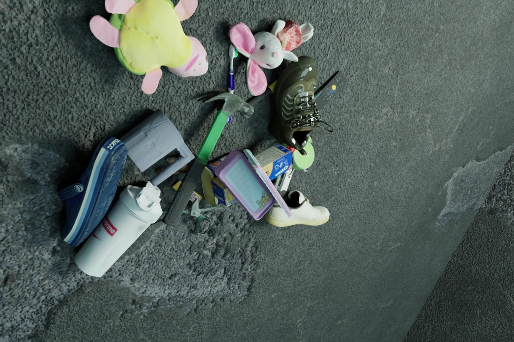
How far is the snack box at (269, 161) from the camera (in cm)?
104.0
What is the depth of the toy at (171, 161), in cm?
96.8
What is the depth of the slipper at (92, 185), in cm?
82.8
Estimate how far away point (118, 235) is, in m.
0.876
